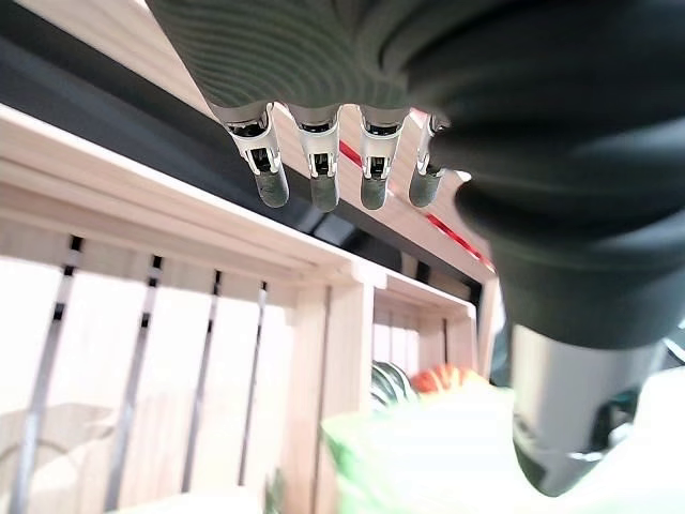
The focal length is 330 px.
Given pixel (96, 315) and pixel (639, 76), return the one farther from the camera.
pixel (96, 315)

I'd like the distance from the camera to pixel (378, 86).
75 mm

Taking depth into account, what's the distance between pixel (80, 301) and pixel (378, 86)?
396 mm

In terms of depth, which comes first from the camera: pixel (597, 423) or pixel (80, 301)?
pixel (597, 423)

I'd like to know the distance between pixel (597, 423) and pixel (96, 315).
425 mm

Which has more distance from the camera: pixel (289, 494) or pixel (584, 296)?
pixel (289, 494)

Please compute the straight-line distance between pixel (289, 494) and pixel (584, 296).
515 mm

